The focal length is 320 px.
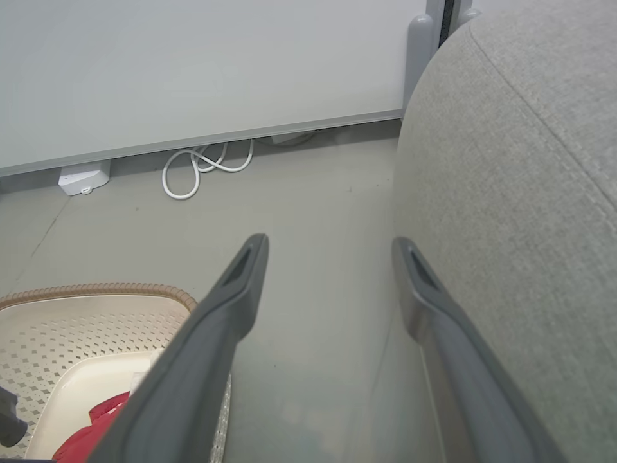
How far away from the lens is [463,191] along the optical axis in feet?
0.575

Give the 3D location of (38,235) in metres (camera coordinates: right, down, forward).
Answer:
(-0.534, 0.007, 0.638)

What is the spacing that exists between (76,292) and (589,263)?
42.8 centimetres

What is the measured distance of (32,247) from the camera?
2.029 feet

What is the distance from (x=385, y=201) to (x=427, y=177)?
1.128 ft

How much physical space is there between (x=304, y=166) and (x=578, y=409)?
1.969ft

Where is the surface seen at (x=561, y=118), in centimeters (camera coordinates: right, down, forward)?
(11.5, -5.2, 13.1)

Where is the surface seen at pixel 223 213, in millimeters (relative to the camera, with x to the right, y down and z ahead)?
(-160, -34, 602)

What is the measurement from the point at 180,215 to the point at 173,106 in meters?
0.198

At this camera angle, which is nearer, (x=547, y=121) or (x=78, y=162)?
(x=547, y=121)

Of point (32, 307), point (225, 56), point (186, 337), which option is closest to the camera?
point (186, 337)

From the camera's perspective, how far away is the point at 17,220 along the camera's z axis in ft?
2.210

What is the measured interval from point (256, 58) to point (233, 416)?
0.527 metres

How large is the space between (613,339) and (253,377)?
1.308 feet

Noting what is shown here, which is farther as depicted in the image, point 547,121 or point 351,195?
point 351,195

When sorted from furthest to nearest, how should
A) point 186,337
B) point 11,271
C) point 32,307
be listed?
1. point 11,271
2. point 32,307
3. point 186,337

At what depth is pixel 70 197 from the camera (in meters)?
0.697

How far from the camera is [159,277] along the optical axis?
533mm

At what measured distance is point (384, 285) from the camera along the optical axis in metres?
0.464

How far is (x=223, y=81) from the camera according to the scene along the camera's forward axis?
1.789 feet

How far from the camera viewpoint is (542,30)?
0.558 feet

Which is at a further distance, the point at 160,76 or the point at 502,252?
the point at 160,76

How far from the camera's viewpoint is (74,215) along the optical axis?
0.658 metres
